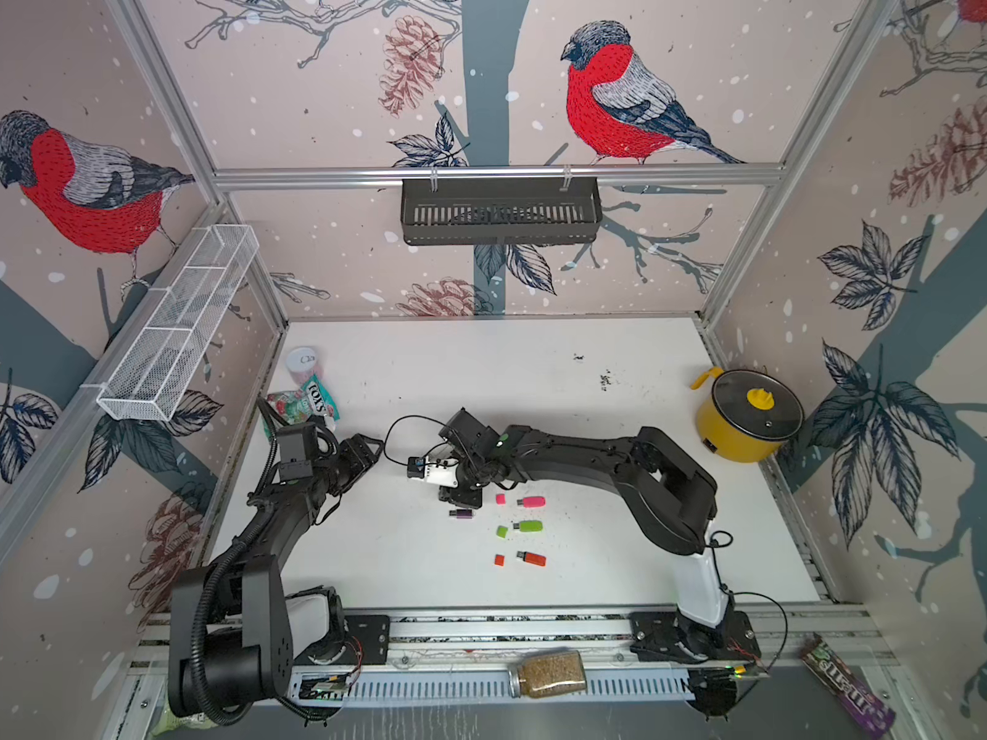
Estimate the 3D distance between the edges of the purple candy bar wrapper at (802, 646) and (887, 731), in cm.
13.3
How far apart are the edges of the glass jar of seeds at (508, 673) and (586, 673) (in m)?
0.118
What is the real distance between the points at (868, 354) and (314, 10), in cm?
108.1
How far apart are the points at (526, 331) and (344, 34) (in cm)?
78.0
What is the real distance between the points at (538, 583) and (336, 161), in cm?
92.7
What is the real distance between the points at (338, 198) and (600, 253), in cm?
64.7
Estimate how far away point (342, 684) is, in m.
0.713
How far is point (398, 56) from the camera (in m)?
0.808
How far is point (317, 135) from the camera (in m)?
0.912
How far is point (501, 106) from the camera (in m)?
0.878
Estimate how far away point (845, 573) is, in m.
0.821
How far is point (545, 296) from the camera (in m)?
1.238
